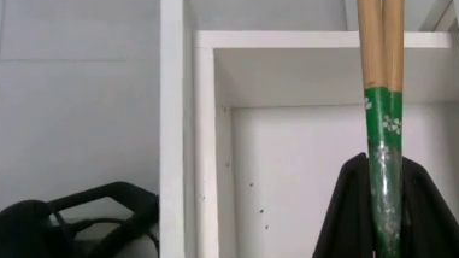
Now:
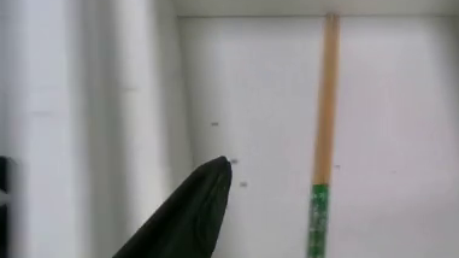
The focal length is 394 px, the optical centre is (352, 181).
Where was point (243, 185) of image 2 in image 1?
[266, 227]
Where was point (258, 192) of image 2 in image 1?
[277, 231]
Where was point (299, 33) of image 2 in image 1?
[311, 118]
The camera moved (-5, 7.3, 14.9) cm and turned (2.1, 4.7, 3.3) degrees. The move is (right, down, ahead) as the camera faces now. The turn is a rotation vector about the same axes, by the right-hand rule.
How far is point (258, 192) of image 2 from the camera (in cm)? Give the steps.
Same point in image 1: (277, 231)
Lens distortion: small
With the camera's turn undone = (277, 231) rotated by (-2.1, -4.7, -3.3) degrees = (246, 252)
Shift in y = 252 - 192 = 60 px
Pixels from centre = 252 - 181 = 71 px
Depth = (focal length * move down - pixels from centre * move ahead) / shift = (394 * 7.3 - 71 * 14.9) / 60 = (2876.2 - 1057.9) / 60 = 1818.3 / 60 = 30.3 cm
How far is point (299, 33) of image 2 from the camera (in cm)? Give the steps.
Same point in image 1: (311, 118)
Lens distortion: small
With the camera's turn undone = (311, 118) rotated by (-2.1, -4.7, -3.3) degrees = (275, 135)
Shift in y = 135 - 33 = 102 px
Pixels from centre = 135 - 181 = -46 px
Depth = (focal length * move down - pixels from centre * move ahead) / shift = (394 * 7.3 - (-46) * 14.9) / 102 = (2876.2 - (-685.4)) / 102 = 3561.6 / 102 = 34.9 cm
